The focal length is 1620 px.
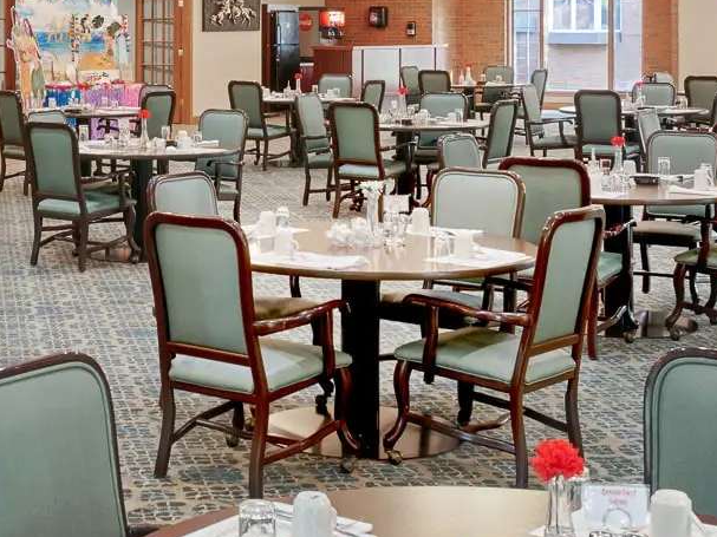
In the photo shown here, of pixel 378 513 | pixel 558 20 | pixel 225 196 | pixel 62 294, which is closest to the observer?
pixel 378 513

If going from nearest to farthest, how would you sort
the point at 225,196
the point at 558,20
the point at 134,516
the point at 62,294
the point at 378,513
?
1. the point at 378,513
2. the point at 134,516
3. the point at 62,294
4. the point at 225,196
5. the point at 558,20

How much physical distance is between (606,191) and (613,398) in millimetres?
1436

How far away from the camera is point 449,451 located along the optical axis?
6.07 meters

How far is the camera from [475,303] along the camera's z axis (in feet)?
24.2

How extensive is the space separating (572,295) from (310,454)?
1119mm

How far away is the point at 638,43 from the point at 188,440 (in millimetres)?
19567

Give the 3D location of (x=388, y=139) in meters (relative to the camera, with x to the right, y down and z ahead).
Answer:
(0.30, -1.39, 17.85)

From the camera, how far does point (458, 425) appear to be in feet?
20.7

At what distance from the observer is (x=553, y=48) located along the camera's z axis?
83.6ft

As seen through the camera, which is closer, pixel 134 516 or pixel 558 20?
pixel 134 516

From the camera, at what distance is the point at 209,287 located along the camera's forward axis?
5.14 m

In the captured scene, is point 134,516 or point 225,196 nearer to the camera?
point 134,516

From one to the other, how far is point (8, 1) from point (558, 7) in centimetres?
916

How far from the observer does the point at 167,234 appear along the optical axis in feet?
17.1

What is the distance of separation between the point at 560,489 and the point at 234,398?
2.82 meters

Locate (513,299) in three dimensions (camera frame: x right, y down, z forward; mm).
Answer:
(656, 134, 7247)

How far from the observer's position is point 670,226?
9.24 m

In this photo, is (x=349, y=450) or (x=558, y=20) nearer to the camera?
(x=349, y=450)

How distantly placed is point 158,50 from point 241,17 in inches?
60.6

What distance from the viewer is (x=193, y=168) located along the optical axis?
13.8m

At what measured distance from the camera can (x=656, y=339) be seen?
850 centimetres

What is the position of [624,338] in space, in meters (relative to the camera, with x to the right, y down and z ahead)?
(1.31, 0.35, 8.47)
